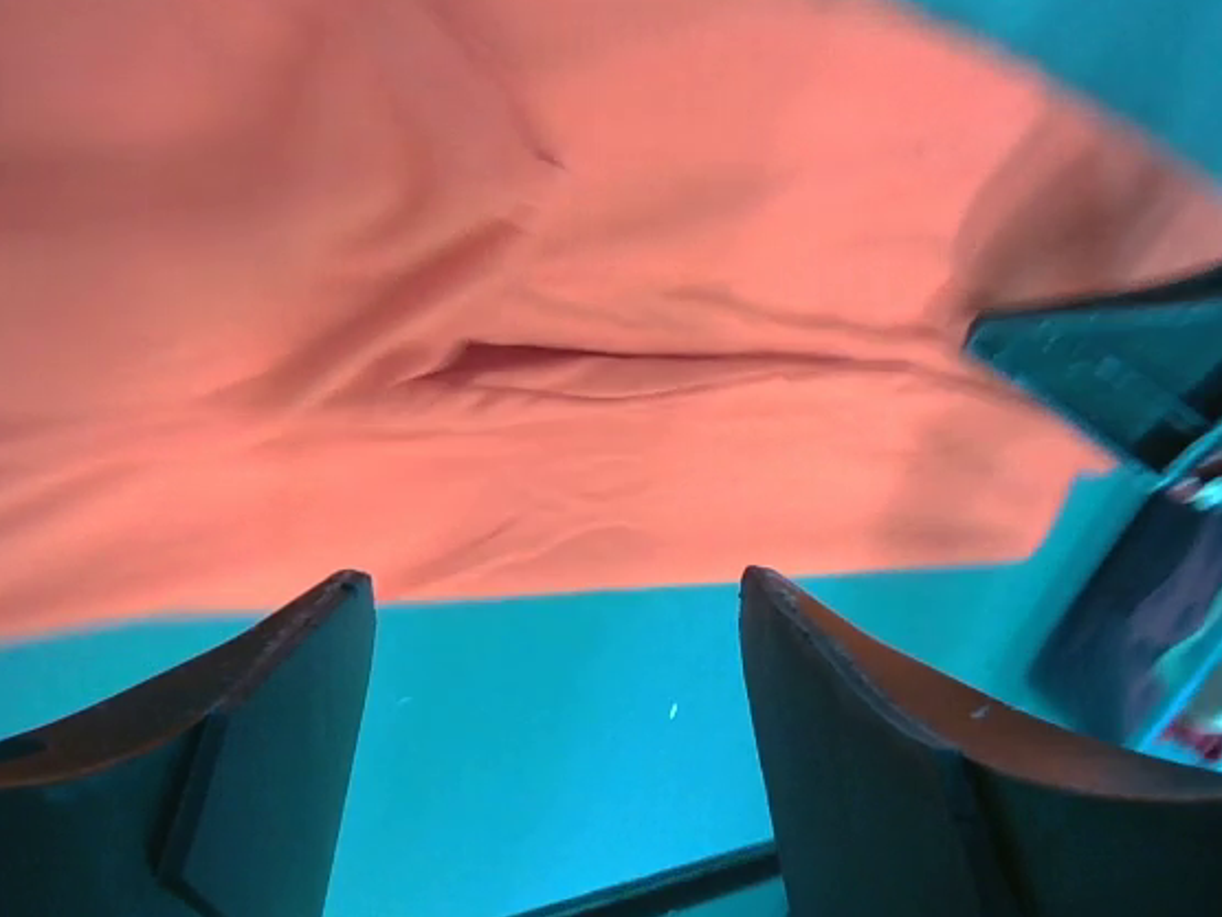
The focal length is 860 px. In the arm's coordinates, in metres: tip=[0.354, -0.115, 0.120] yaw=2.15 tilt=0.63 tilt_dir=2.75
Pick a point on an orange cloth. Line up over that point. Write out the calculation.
Orange cloth: pixel (460, 273)
Going straight down, the gripper lands at: (348, 375)
Gap right in the image ≈ 0.033 m
Gap up in the image ≈ 0.023 m
Image right, in the arm's axes = (cos(yaw), sin(yaw)) = (cos(2.15), sin(2.15)) = (-0.547, 0.837)
Image up, in the arm's axes = (-sin(yaw), cos(yaw)) = (-0.837, -0.547)
Move = gap right * image right + gap up * image up = 0.033 * (-0.547, 0.837) + 0.023 * (-0.837, -0.547) = (-0.037, 0.015) m
New position = tip + move = (0.354, -0.115) + (-0.037, 0.015) = (0.317, -0.100) m
Length of the move = sqrt((-0.037)^2 + 0.015^2) = 0.040 m
Lined up already (within 0.02 m)? 0.040 >= 0.02, so no
